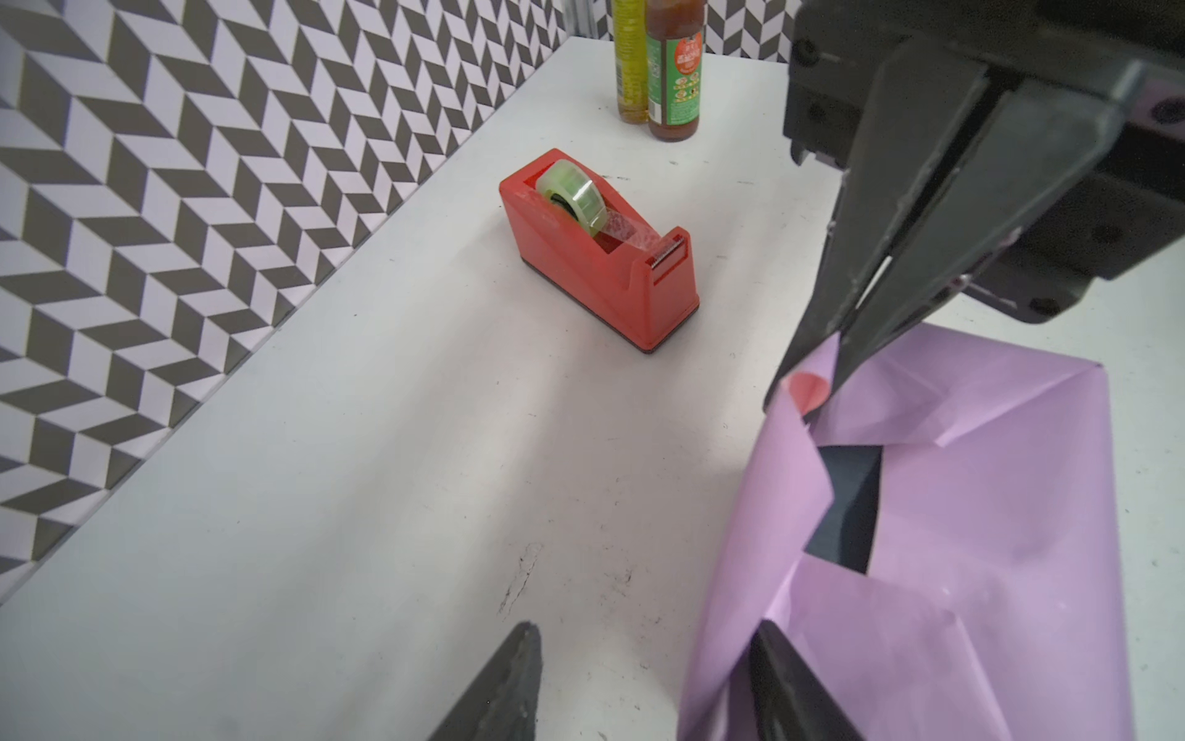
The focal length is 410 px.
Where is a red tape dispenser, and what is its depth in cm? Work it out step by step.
Location: (602, 251)
Edges: (511, 174), (692, 313)
Apparent span = √((692 − 511)² + (313 − 174)²) = 228 px
Real span ≈ 16.5 cm
Depth = focal length × real span / apparent span = 410 × 16.5 / 228 = 29.7 cm
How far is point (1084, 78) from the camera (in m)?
0.08
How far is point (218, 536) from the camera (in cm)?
26.6
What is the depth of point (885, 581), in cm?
10.5
